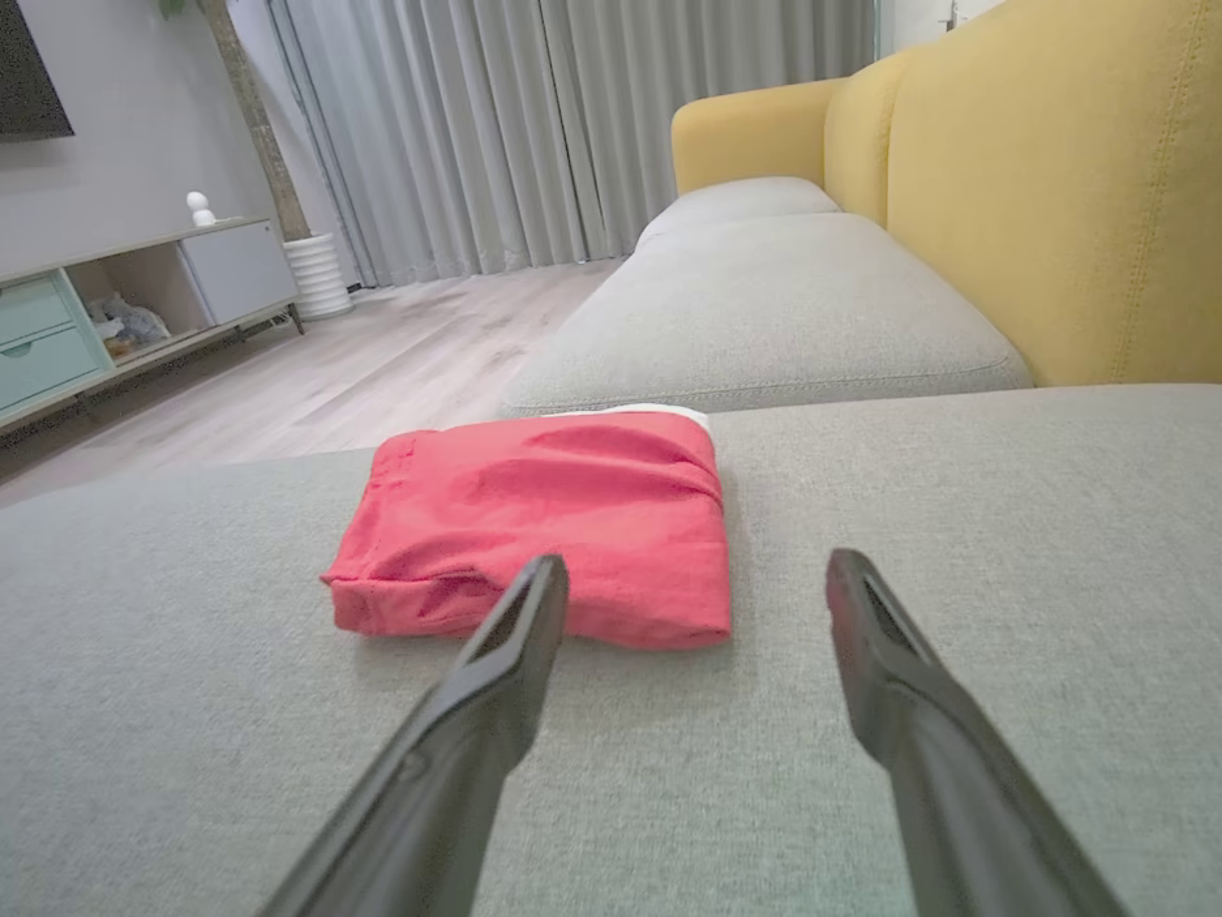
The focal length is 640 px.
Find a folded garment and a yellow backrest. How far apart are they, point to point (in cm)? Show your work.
Folded garment: pixel (544, 521), depth ≈ 25.6 cm
Yellow backrest: pixel (1157, 183), depth ≈ 47.8 cm
Offset in the image plane ≈ 48.9 cm
Depth offset = 47.8 - 25.6 = 22.2 cm
Total distance = √(offset in the image plane² + depth offset²) = √(48.9² + 22.2²) = 53.7 cm
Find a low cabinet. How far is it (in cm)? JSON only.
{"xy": [11, 339], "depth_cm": 168.6}
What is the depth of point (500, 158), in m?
3.350
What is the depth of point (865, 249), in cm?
98.9
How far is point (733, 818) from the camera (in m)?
0.187
